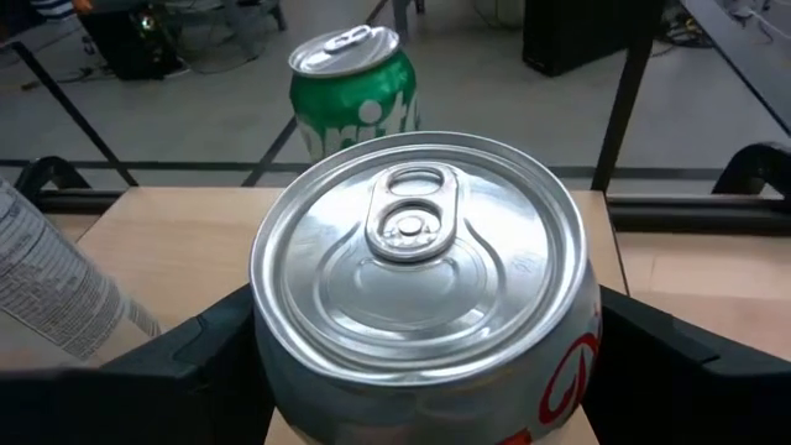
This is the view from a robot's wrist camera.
### Which direction and how far sideways to align the fingertips with the silver can near (x=424, y=282) in millimetres?
left: 5 millimetres

### how far left or right do the fingers have to go to be in line with the green can near (x=352, y=80)
Give it in millimetres.
left: 29 millimetres

### Robot, how far up or down in your own frame do you need to shift to line up with the green can near (x=352, y=80) in millimetres?
up: 51 millimetres

### What's the approach distance from the fingertips to the green can near (x=352, y=80) in millimetres?
around 97 millimetres

